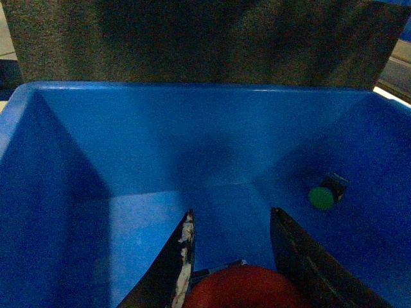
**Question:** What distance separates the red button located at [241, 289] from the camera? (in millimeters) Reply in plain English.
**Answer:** The range from the camera to the red button located at [241, 289] is 69 millimeters.

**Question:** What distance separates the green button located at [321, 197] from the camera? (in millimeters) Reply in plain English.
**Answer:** The range from the camera to the green button located at [321, 197] is 402 millimeters.

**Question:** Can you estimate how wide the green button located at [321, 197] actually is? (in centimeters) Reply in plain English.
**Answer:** The breadth of the green button located at [321, 197] is about 3.6 centimeters.

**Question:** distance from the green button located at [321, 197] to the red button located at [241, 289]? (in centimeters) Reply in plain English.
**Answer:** distance from the green button located at [321, 197] to the red button located at [241, 289] is roughly 37.2 centimeters

